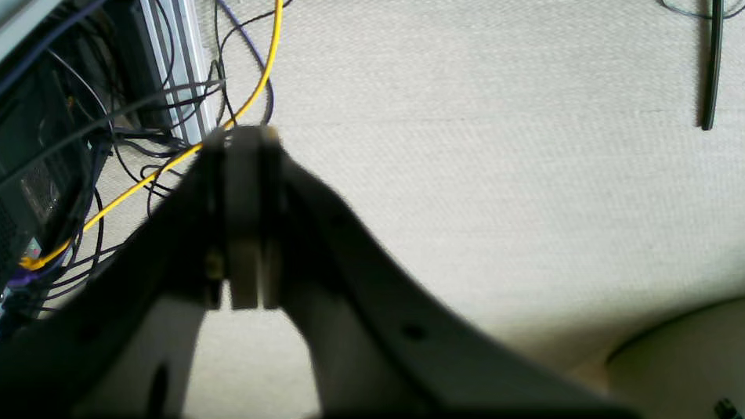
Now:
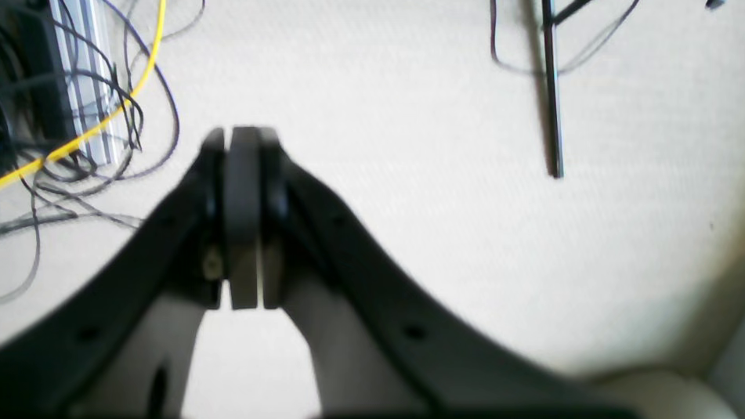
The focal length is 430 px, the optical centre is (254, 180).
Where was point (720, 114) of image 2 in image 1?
out of view
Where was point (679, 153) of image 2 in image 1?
out of view
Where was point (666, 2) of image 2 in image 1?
out of view
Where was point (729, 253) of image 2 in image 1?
out of view
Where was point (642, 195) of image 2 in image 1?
out of view
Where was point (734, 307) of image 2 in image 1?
out of view
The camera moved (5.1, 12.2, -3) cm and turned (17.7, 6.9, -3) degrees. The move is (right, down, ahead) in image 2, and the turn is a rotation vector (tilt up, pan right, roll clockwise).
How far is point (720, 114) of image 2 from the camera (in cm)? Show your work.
In image 1: out of view, so can't triangulate
Depth by eye ≈ 51.6 cm
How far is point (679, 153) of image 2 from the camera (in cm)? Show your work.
In image 1: out of view, so can't triangulate
Depth by eye ≈ 53.9 cm
